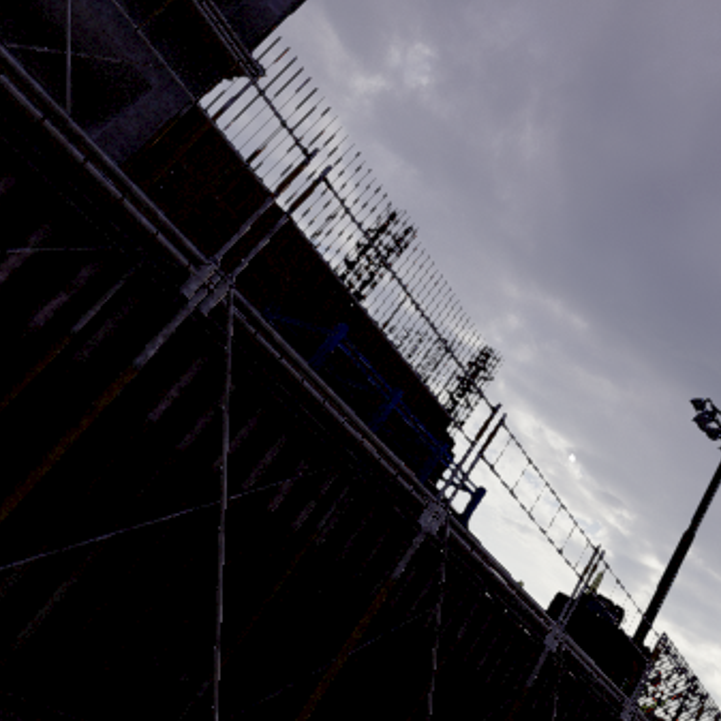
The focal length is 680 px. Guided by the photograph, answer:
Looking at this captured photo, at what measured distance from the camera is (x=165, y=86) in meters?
11.6

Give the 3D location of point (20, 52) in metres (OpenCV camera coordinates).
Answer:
(-6.53, -6.05, 13.81)

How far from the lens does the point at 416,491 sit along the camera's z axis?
27.5ft

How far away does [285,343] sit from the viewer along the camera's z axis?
6254 mm

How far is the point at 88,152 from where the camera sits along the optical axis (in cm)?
522

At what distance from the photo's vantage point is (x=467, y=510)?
47.8 feet

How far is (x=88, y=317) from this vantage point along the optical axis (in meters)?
6.66

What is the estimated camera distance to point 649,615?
19736 mm

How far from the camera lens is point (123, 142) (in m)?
11.4

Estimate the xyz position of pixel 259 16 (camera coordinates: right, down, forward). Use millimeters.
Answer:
(-1757, -6254, 12327)

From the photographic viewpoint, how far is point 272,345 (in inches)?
262
